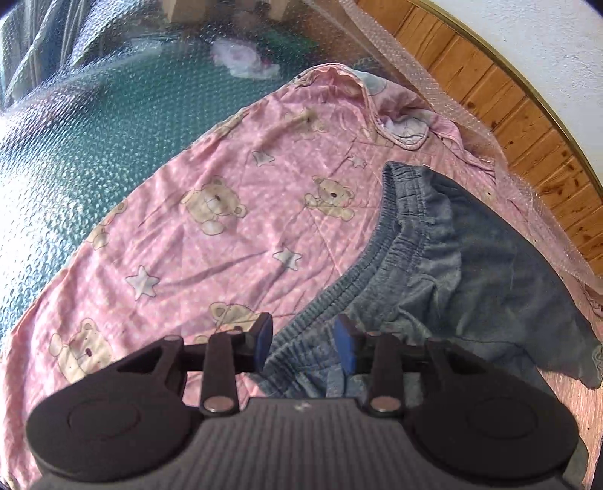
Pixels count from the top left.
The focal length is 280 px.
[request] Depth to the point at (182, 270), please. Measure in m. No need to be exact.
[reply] 0.22 m
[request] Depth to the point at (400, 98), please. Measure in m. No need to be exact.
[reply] 0.40 m
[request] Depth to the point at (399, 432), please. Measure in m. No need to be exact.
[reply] 0.05 m
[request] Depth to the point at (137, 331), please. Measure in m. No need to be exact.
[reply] 0.19 m
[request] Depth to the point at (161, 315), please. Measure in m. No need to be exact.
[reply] 0.20 m
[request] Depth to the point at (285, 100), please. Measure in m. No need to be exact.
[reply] 0.37 m
